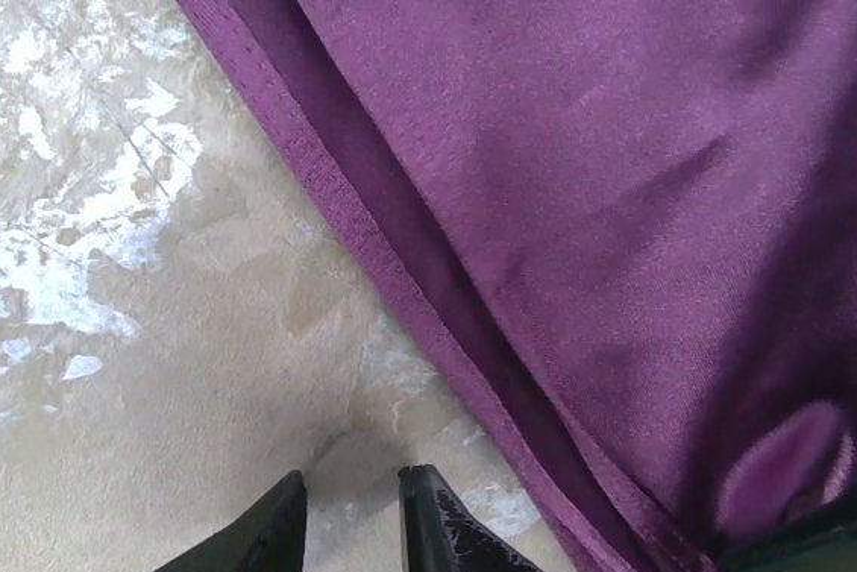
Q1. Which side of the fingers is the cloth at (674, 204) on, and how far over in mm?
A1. Right: 69 mm

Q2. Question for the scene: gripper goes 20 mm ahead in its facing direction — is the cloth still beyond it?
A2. Yes

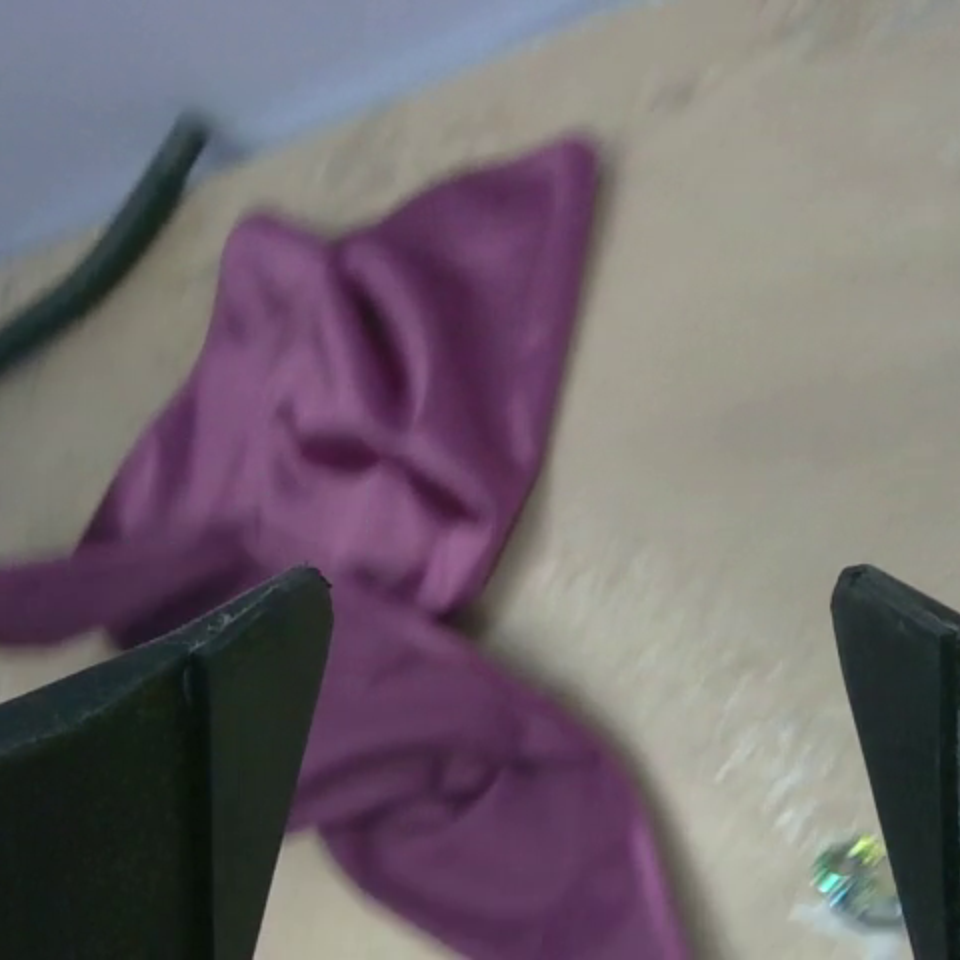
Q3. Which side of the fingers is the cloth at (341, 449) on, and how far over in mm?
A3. Left: 116 mm

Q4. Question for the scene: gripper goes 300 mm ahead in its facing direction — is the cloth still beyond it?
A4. No

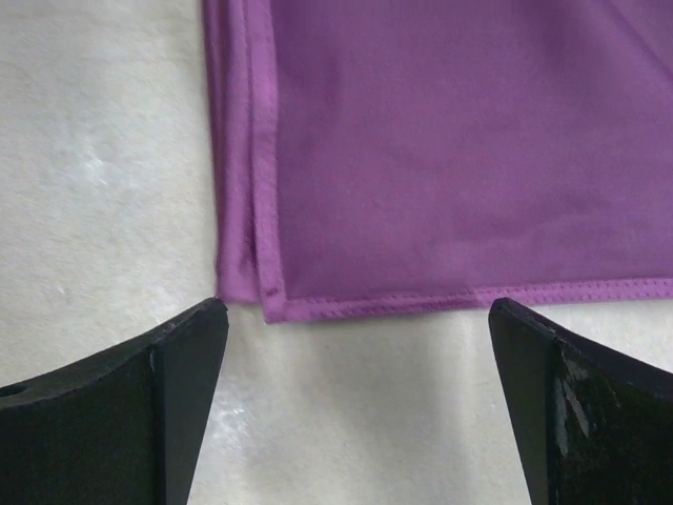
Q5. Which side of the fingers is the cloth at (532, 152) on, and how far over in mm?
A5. Right: 65 mm

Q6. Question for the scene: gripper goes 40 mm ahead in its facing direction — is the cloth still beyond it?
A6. Yes

